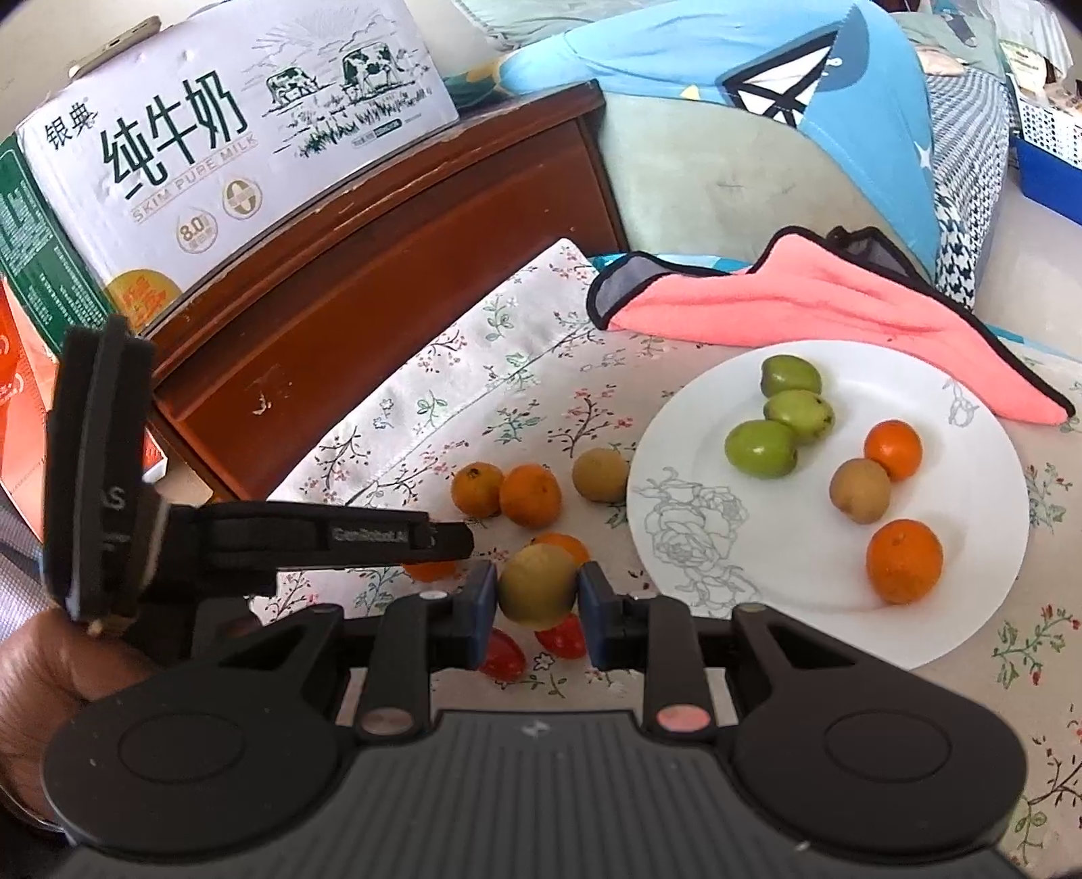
**Dragging the white plate at (723, 538) to the left in the image: toward the centre or away from the centre?
1: away from the centre
2: toward the centre**
2

**Counting pixel rows from the top of the image, which of the brown fruit at (599, 474) or the red tomato at (505, 660) has the lower row index?
1: the brown fruit
2: the red tomato**
1

